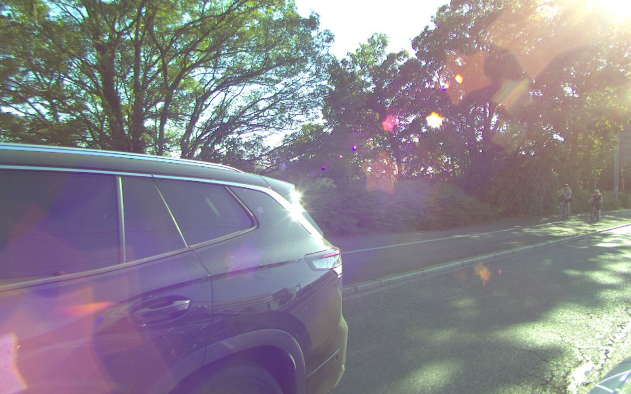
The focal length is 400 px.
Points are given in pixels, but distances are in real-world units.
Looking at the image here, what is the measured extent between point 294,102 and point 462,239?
19.8 ft

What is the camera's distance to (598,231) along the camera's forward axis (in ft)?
50.7

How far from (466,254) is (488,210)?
10343mm

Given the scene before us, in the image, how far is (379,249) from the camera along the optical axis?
30.6ft

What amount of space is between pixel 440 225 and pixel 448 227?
0.32m

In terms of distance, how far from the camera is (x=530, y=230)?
14676 millimetres

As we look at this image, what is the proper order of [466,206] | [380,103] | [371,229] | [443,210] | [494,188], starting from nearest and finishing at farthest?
[371,229] < [443,210] < [466,206] < [494,188] < [380,103]

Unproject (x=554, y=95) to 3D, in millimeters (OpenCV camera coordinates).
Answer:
(10748, -4447, 18834)

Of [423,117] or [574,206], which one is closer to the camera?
[423,117]

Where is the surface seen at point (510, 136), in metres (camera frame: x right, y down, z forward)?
(10.15, -3.08, 21.67)

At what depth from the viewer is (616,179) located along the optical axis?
5053cm

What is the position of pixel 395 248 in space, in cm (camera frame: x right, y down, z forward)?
(186, 115, 957)

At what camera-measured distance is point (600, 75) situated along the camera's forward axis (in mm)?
19445

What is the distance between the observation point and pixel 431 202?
14776mm

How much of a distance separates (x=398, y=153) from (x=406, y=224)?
1160cm

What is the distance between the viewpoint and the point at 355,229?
464 inches

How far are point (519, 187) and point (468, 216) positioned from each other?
221 inches

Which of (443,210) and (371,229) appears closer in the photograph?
(371,229)

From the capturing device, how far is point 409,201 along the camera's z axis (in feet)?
45.8

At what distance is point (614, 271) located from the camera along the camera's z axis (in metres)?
7.77

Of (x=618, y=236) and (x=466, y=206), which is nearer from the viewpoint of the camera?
(x=618, y=236)

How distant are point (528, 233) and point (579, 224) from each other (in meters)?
5.84

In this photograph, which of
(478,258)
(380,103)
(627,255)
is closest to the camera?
(478,258)
